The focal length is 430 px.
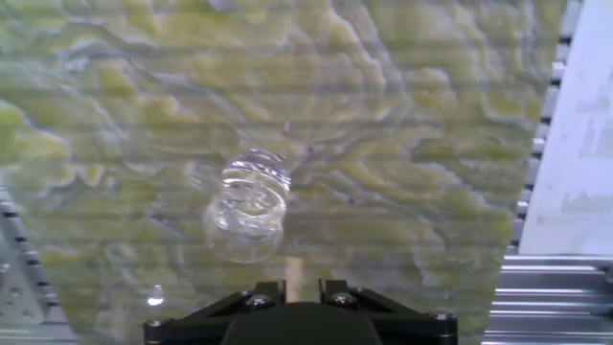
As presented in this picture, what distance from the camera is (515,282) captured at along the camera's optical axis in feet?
1.806

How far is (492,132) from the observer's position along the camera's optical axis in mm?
446

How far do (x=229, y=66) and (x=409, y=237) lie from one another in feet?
0.940

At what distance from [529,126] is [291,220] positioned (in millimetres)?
277

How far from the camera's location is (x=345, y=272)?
1.825 ft

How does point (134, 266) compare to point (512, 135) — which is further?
point (134, 266)

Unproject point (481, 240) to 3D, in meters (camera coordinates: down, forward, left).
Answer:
(0.085, 0.517, -0.205)

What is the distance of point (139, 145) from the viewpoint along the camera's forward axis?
1.565ft

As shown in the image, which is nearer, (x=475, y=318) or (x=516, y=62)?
(x=516, y=62)

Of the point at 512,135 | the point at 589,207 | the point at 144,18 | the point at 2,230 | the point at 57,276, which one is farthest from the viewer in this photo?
the point at 57,276

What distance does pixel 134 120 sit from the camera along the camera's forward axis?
1.516 ft

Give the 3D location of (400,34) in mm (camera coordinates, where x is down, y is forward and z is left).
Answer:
(-124, 401, -84)

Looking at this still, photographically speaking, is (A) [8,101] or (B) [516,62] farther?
(A) [8,101]

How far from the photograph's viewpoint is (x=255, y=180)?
1.553ft

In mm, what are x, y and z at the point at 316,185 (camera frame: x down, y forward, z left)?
(19, 491, -8)

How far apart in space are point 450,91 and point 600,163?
0.183 meters

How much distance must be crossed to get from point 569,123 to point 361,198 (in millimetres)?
224

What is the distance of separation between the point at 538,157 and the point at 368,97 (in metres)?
0.193

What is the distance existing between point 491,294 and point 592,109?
26.1 cm

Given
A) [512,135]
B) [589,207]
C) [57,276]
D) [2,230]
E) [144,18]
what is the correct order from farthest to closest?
[57,276], [2,230], [589,207], [512,135], [144,18]

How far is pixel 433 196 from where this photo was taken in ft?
1.606

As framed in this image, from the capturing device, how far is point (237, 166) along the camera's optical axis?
18.60 inches

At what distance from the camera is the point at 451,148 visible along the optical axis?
0.457m
